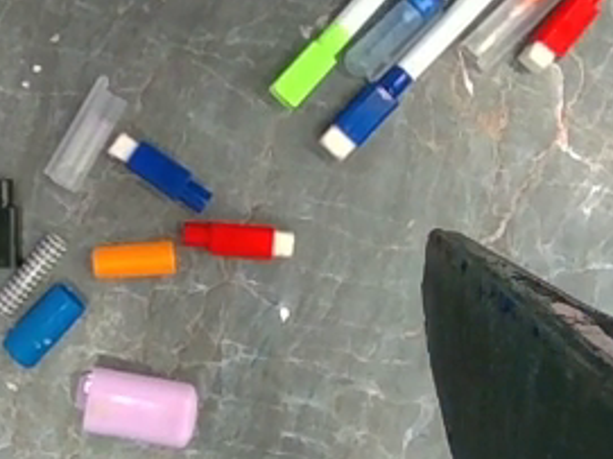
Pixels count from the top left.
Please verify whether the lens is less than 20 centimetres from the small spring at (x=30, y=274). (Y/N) N
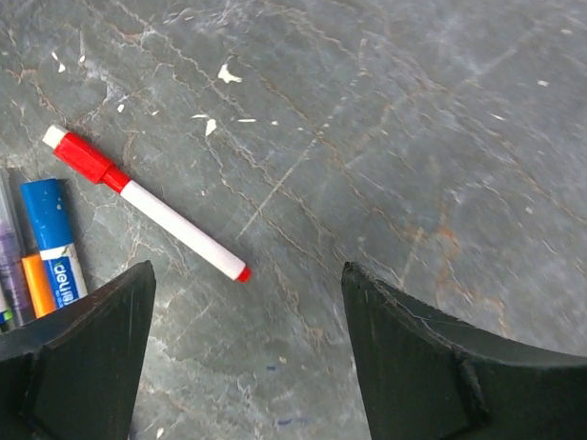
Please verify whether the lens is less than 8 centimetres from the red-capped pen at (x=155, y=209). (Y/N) N
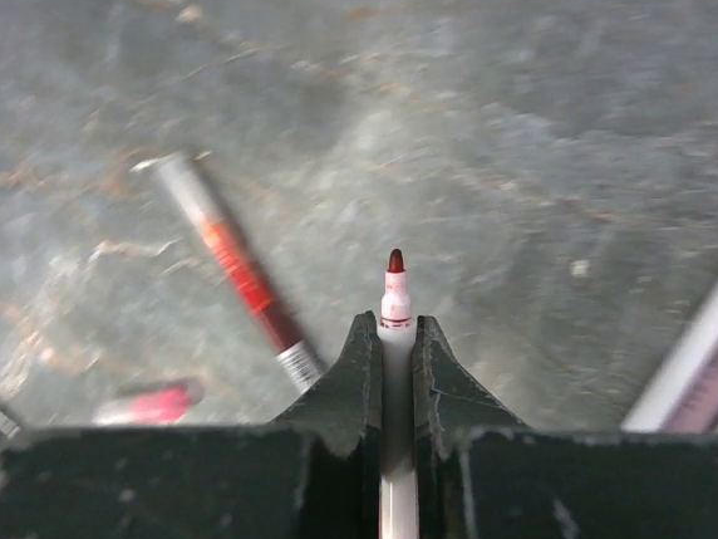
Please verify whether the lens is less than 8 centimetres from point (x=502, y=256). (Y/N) N
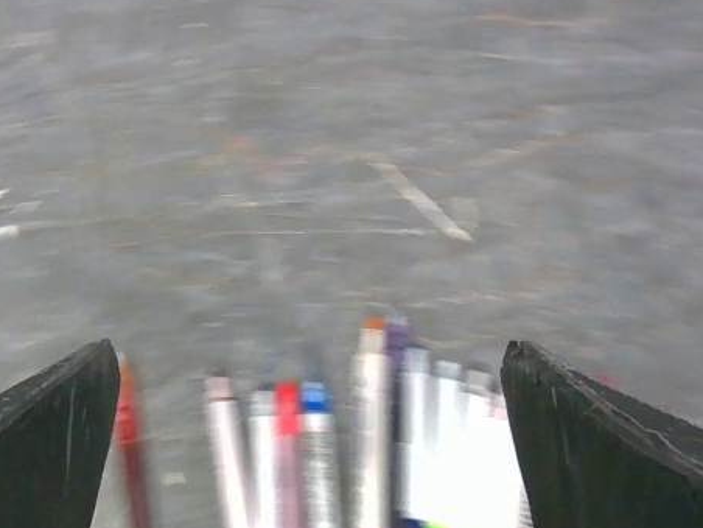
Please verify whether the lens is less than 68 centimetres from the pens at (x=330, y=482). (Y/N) Y
